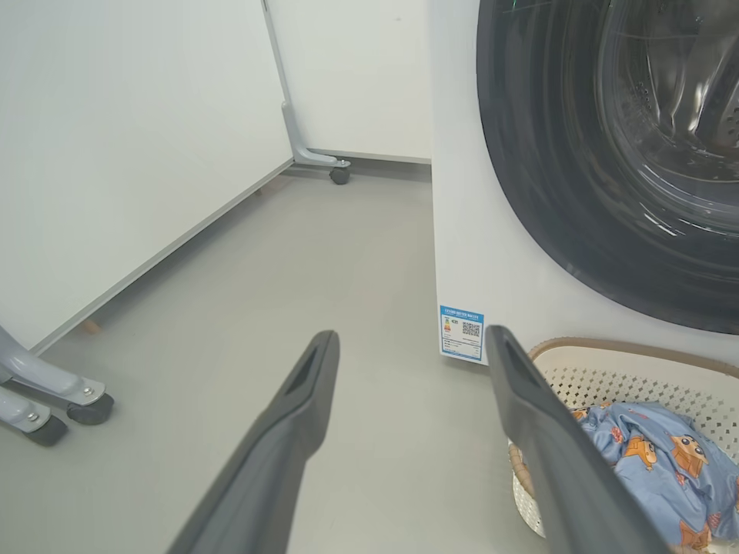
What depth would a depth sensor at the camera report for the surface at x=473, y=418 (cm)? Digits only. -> 54.0
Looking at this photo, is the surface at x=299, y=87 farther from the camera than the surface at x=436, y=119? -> Yes
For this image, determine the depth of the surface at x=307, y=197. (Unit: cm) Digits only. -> 118.3
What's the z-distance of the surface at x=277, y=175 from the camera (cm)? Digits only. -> 122.6
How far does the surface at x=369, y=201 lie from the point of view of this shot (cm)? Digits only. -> 112.0
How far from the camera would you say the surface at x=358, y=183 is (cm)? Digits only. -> 122.2
